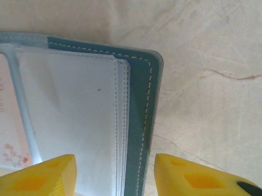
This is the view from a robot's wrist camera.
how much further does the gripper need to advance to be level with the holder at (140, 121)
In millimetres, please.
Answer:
Looks like 24 millimetres.
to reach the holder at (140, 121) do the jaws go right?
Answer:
yep
